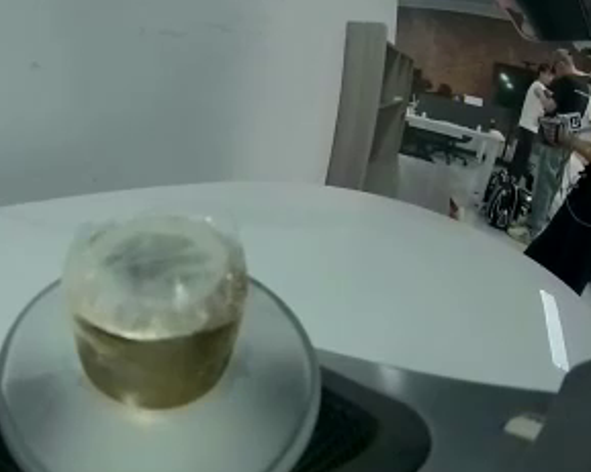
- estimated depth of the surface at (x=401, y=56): 132.7cm
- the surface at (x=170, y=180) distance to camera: 47.2cm
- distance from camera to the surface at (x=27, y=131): 23.0cm
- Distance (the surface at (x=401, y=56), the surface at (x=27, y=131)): 150.5cm
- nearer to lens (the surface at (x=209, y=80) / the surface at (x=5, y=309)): The surface at (x=5, y=309)
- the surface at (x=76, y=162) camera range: 30.2cm
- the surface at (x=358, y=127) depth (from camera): 111.6cm
